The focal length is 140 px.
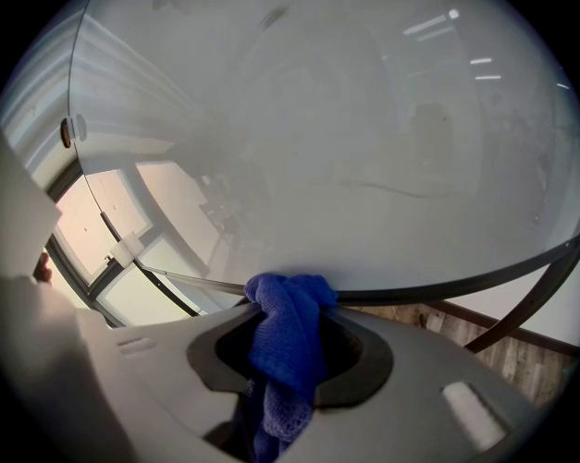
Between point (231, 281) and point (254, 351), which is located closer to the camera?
point (254, 351)

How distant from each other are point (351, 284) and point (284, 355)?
73 mm

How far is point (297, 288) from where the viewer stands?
0.10 m

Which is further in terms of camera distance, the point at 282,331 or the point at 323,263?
the point at 323,263

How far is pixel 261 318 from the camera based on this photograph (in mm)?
84

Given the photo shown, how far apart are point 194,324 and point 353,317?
94mm

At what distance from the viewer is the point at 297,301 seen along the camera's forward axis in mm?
91

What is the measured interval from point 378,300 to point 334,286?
42mm

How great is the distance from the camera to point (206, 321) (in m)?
0.07

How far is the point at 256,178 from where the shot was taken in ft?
0.28

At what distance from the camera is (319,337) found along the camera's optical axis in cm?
8.2

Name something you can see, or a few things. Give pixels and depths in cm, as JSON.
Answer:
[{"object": "blue cloth", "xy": [286, 335], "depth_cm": 7.1}]

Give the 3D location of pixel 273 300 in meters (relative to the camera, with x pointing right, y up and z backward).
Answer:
(-0.011, -0.048, -0.090)

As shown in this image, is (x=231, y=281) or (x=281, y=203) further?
(x=231, y=281)

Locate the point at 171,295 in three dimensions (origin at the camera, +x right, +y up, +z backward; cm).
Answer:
(-73.6, -39.5, -66.5)

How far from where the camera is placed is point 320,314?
0.09m

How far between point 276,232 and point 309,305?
0.188 feet

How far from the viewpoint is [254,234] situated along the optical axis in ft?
0.36
